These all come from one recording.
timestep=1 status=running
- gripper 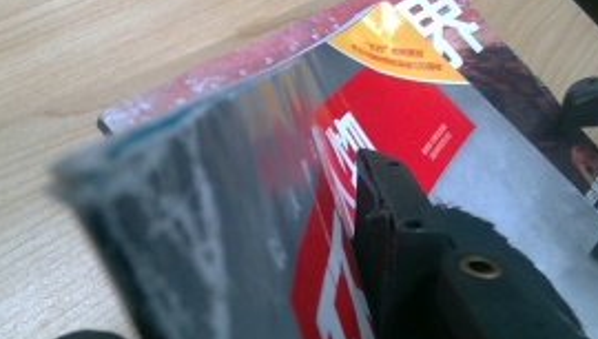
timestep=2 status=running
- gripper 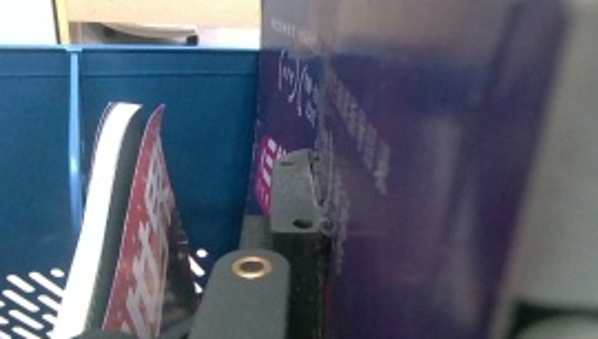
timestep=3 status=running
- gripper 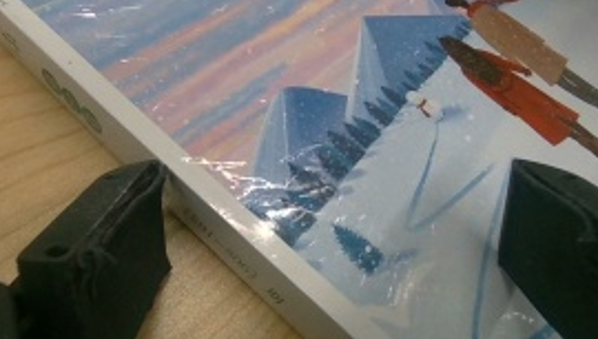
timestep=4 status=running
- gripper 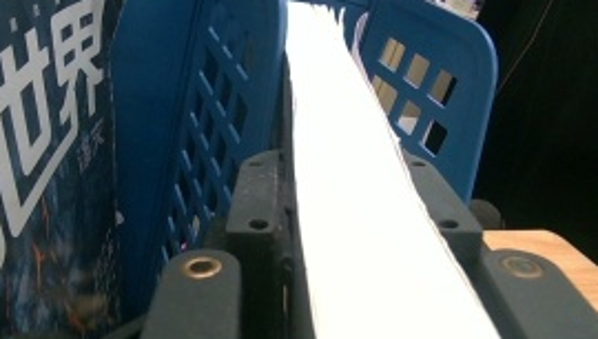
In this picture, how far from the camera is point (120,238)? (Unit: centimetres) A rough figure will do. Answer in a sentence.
Seen from the camera, point (120,238) lies at a depth of 24cm.
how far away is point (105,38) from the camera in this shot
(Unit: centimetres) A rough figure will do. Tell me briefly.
The camera is separated from point (105,38) by 17cm.
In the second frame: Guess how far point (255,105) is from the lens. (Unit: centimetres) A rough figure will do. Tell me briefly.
Point (255,105) lies at roughly 24cm from the camera.
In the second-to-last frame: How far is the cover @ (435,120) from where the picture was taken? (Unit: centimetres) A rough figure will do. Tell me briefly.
Looking through the camera, the cover @ (435,120) is about 11cm away.
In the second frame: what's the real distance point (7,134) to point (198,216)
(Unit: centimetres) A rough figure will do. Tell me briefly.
Taking depth into account, point (7,134) and point (198,216) are 11cm apart.
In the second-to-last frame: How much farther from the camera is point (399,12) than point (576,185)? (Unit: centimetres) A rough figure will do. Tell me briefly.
Point (399,12) sits deeper in the scene than point (576,185), by 5cm.
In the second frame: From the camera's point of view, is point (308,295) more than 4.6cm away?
Yes
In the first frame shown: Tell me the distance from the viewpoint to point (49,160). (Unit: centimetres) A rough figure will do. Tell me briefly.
The camera is separated from point (49,160) by 16cm.
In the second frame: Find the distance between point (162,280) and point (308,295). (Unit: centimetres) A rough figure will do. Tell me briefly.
The real-world distance between point (162,280) and point (308,295) is approximately 11cm.
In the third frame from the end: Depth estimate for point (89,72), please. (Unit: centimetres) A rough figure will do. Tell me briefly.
The picture puts point (89,72) at a depth of 20cm.
